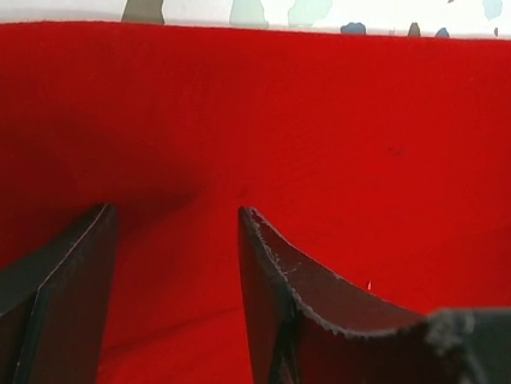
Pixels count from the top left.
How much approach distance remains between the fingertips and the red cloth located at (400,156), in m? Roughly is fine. 0.05 m
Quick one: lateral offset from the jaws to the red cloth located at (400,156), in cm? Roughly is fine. right 10 cm
